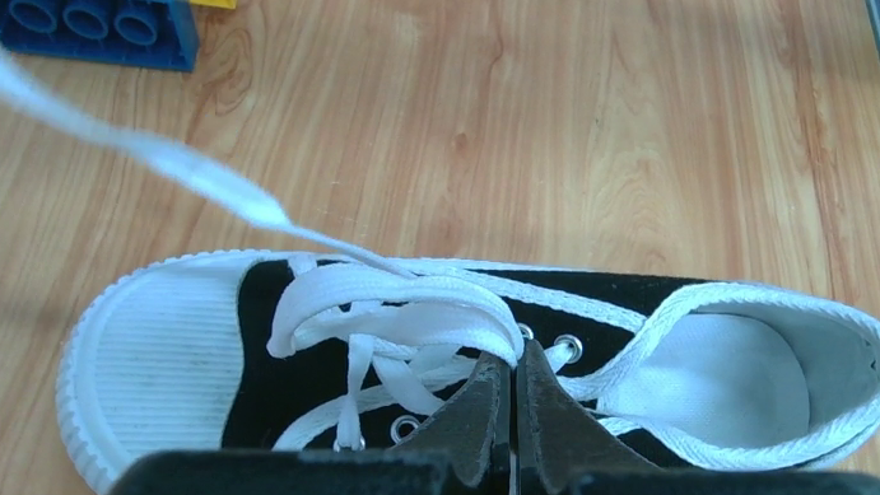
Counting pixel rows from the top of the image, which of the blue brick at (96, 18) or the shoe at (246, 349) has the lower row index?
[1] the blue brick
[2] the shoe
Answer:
1
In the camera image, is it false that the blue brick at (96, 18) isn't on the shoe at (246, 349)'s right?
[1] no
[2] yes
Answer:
1
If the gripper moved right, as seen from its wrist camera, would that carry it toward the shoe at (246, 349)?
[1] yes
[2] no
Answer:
2
